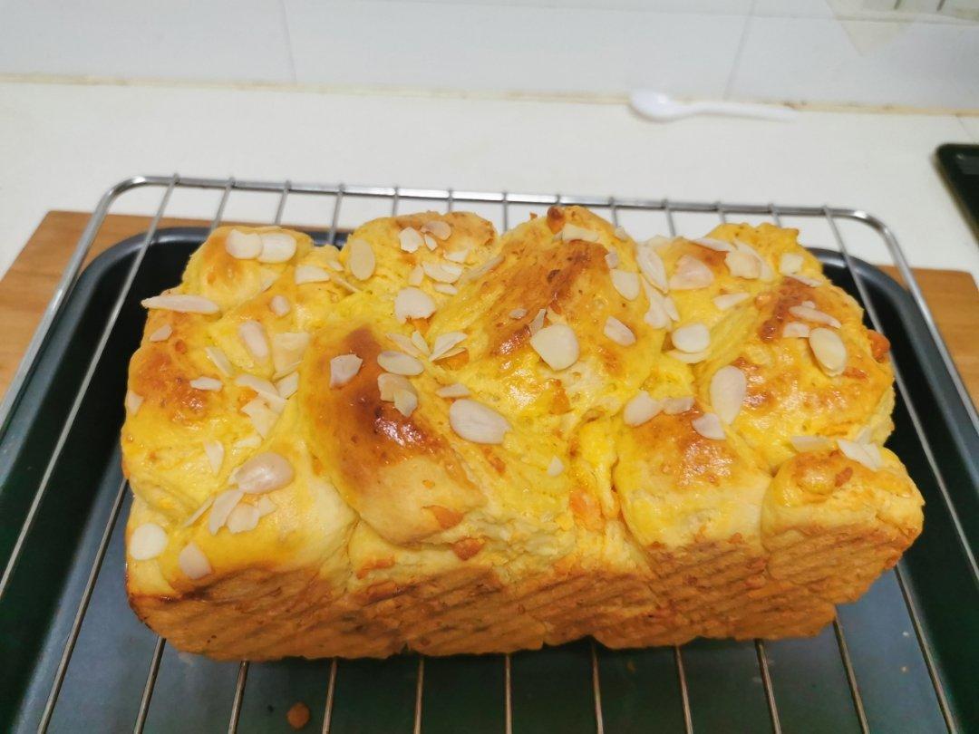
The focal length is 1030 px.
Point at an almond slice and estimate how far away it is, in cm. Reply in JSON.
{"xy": [181, 304], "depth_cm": 28.2}
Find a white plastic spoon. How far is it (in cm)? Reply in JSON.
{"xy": [688, 109], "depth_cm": 53.0}
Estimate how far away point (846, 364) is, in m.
0.272
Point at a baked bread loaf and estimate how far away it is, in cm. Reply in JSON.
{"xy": [503, 441], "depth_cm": 25.5}
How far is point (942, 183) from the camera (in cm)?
50.1
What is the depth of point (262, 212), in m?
0.454
